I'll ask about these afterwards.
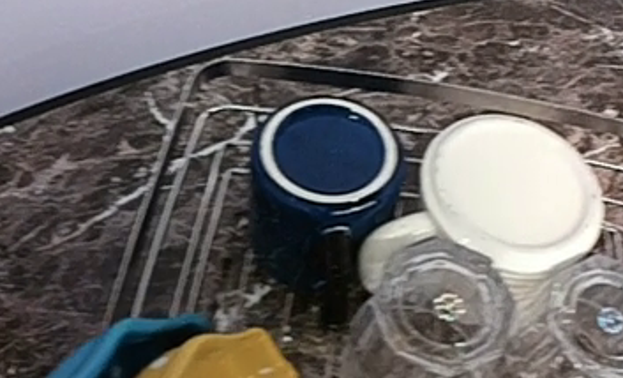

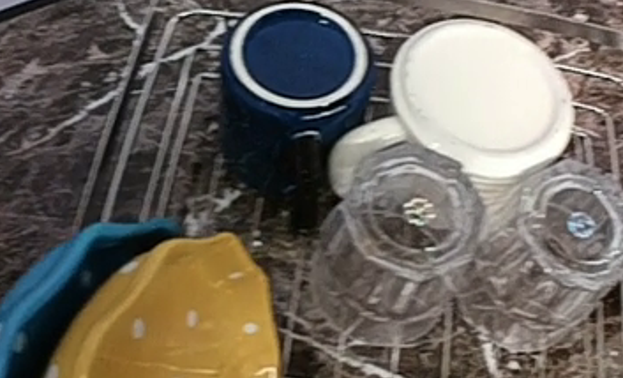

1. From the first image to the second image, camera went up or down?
down
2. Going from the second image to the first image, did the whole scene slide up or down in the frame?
down
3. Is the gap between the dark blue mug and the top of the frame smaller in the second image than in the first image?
yes
